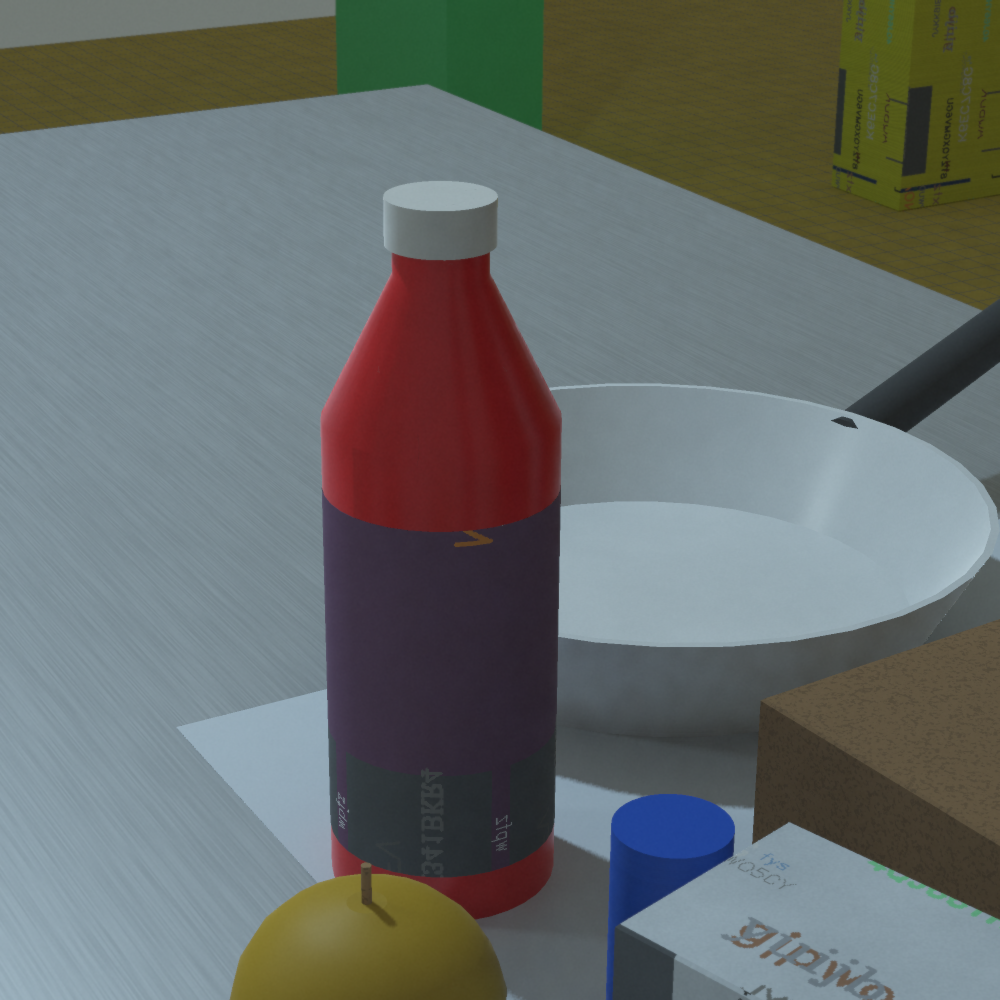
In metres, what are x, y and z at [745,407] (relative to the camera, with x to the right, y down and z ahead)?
(0.099, -0.037, 0.904)

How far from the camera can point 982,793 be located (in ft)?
1.904

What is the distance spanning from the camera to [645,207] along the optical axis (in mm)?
1330

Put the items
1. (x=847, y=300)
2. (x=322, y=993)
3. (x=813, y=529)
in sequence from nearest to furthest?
(x=322, y=993) < (x=813, y=529) < (x=847, y=300)

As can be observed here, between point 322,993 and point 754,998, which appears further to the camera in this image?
point 322,993

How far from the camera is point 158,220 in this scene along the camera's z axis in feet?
4.254

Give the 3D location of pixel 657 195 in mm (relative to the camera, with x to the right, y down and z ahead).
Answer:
(95, -184, 1355)

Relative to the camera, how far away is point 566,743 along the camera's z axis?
2.392 ft

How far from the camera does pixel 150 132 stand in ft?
4.897

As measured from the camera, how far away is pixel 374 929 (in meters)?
0.523

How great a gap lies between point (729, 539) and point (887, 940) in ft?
1.325

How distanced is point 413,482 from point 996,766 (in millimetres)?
172

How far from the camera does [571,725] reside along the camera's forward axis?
0.738m

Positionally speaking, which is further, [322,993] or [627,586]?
[627,586]

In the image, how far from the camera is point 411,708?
0.607 meters

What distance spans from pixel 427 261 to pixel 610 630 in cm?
25.1

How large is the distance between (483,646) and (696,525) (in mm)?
295

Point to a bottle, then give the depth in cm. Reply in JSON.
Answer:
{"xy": [442, 571], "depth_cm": 59.1}
